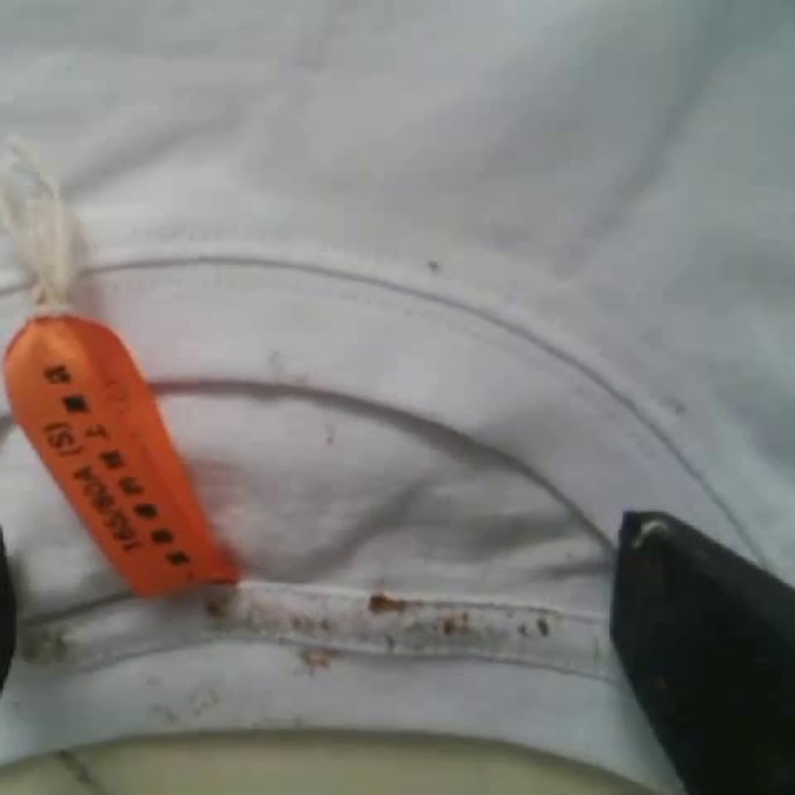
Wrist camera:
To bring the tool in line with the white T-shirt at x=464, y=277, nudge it right.
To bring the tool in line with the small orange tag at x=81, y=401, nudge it left.
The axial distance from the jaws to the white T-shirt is 0.02 m.
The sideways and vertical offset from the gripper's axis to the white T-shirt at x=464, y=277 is 0.02 m right and 0.04 m up.
